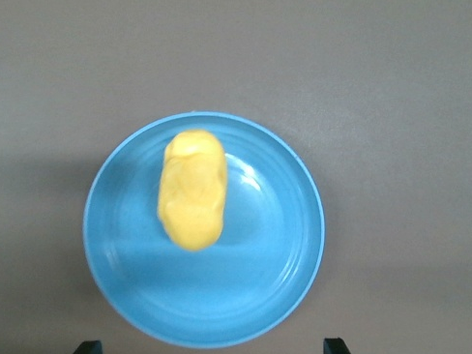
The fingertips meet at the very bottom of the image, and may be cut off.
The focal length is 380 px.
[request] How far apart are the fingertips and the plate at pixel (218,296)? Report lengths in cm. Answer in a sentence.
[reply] It measures 16.9 centimeters.
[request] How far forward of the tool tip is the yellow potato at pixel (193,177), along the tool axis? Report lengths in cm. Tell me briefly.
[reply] 11.2 centimeters along the approach axis.
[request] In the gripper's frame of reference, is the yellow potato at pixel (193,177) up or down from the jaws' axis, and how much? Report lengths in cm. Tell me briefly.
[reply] Estimate: 7.1 centimeters up.
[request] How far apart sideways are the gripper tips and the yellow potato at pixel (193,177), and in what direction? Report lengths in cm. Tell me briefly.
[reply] Close to 2.0 centimeters left.
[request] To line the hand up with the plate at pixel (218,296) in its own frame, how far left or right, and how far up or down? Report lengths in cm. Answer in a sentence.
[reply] It's 0.5 centimeters left and 3.6 centimeters down in the gripper's frame.
